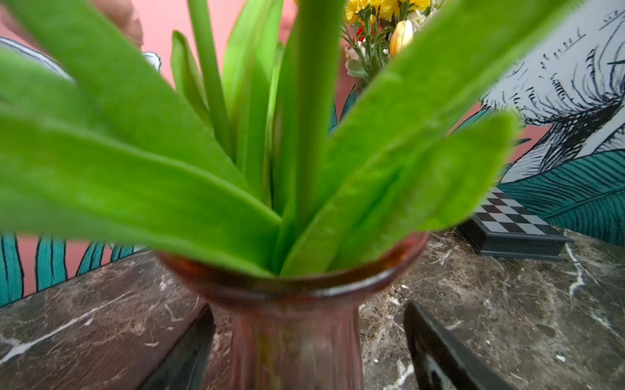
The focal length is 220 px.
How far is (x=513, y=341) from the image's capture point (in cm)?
24.7

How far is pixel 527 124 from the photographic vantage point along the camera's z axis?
0.484 m

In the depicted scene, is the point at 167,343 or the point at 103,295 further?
the point at 103,295

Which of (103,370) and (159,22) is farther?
(159,22)

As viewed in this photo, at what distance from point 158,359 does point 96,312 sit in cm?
31.5

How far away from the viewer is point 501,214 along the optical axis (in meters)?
0.399

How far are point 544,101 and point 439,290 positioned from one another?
1.507 ft

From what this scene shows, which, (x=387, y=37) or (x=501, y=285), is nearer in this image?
(x=501, y=285)

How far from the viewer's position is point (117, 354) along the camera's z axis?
0.232 m

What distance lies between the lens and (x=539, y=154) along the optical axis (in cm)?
48.3

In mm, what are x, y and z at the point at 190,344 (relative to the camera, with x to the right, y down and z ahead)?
(-41, 52, 78)

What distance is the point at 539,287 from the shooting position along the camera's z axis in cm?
31.0

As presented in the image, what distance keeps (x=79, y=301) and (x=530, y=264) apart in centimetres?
65.3

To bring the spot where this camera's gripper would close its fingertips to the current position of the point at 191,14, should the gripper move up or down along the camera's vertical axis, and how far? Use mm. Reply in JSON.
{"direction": "up", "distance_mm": 92}

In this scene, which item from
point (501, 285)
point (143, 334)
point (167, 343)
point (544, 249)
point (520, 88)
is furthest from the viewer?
point (520, 88)

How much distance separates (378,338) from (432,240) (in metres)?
0.219

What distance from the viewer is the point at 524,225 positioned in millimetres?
371

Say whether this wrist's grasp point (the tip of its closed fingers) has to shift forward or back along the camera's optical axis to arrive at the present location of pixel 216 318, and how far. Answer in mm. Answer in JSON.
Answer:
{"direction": "forward", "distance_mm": 172}

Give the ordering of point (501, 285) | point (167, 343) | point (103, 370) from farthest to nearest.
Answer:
point (501, 285) → point (103, 370) → point (167, 343)

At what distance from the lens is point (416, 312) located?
8.5 cm

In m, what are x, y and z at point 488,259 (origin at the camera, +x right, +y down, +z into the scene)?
(0.294, 0.107, 0.354)

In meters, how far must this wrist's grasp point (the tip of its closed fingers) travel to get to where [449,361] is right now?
0.052

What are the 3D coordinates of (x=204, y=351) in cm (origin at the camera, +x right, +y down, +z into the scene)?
(-4.1, 6.1, 8.7)

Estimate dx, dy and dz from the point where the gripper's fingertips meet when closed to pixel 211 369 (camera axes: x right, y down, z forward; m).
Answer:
(-0.097, 0.121, 0.126)

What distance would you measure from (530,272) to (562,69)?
0.384m

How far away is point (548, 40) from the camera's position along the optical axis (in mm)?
428

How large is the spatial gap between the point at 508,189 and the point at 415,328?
64.6cm
